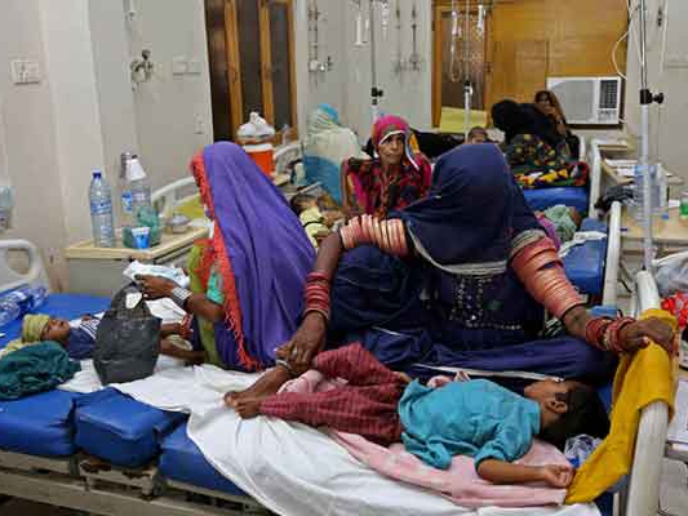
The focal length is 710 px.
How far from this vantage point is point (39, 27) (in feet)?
10.9

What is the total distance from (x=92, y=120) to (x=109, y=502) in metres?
1.96

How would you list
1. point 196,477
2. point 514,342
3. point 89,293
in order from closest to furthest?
point 196,477, point 514,342, point 89,293

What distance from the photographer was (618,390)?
5.91 ft

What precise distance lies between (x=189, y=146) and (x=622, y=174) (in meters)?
3.02

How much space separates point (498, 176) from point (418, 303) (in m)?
0.50

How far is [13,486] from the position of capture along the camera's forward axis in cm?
217

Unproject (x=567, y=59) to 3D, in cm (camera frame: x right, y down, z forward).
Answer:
(223, -198, 701)

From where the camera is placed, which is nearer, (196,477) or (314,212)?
(196,477)

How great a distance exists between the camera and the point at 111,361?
7.34ft

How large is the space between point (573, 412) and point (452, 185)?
2.56 feet

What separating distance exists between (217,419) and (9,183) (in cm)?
187

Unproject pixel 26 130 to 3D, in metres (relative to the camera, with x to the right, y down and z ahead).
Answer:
(-1.47, -0.59, 3.30)

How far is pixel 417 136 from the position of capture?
6216mm

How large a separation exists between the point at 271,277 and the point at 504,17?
5.64 m

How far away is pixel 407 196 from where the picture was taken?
12.4 feet

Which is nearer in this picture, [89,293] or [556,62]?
[89,293]

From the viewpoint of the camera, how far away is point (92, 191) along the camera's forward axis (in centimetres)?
331

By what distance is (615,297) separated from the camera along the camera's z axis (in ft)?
9.03

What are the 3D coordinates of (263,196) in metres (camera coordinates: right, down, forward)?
(-0.28, -0.22, 2.52)

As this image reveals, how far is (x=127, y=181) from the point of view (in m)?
3.52

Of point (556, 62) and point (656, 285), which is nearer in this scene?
point (656, 285)

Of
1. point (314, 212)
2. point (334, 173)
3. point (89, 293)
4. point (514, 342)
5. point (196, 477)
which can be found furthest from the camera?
point (334, 173)
